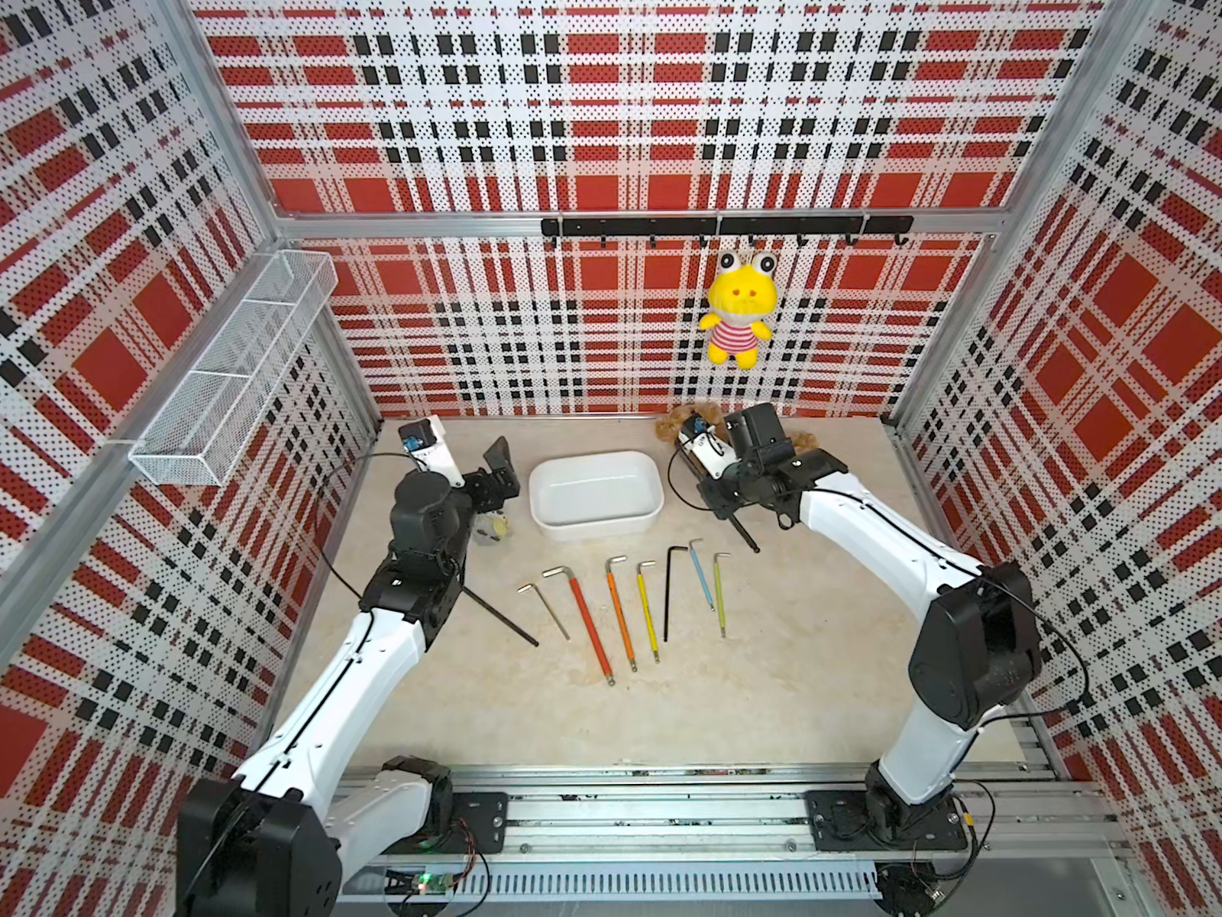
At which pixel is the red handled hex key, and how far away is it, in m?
(580, 600), 0.957 m
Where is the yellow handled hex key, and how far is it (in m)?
(646, 604), 0.955 m
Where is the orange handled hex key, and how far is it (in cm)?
(620, 613), 94.3 cm
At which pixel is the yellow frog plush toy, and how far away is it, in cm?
(741, 293), 92.9 cm
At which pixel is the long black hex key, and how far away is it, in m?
(465, 588), 0.977 m
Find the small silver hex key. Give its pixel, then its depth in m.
(529, 585), 0.977 m
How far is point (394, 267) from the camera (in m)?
0.993
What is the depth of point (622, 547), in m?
1.035
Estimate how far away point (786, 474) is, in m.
0.631
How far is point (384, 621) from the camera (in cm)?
53.9
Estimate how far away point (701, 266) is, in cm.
100.7
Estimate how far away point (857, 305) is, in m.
1.070
